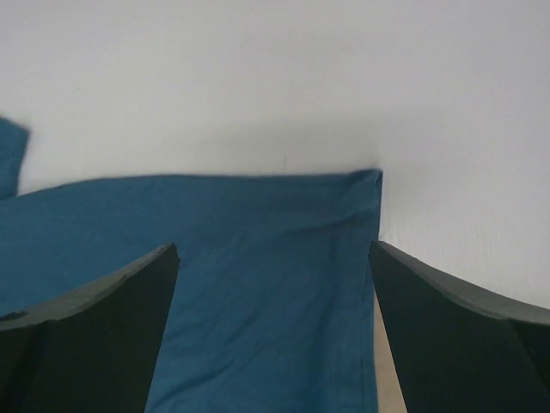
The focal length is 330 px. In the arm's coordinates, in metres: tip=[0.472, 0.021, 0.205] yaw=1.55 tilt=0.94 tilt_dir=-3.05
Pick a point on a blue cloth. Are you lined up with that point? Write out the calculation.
Blue cloth: at (14, 137)
Going straight down, the gripper lands at: (303, 235)
Error right in the picture: about -0.351 m
Error up in the picture: about 0.120 m
Picture right, in the arm's axes = (cos(yaw), sin(yaw)) = (cos(1.55), sin(1.55)) = (0.021, 1.000)
Picture up, in the arm's axes = (-sin(yaw), cos(yaw)) = (-1.000, 0.021)
Move = error right * picture right + error up * picture up = -0.351 * (0.021, 1.000) + 0.120 * (-1.000, 0.021) = (-0.127, -0.348) m
Goal = tip + move = (0.472, 0.021) + (-0.127, -0.348) = (0.345, -0.327) m
Distance to move = sqrt((-0.127)^2 + (-0.348)^2) = 0.370 m
Lined up (within 0.02 m)? 0.370 >= 0.02, so no
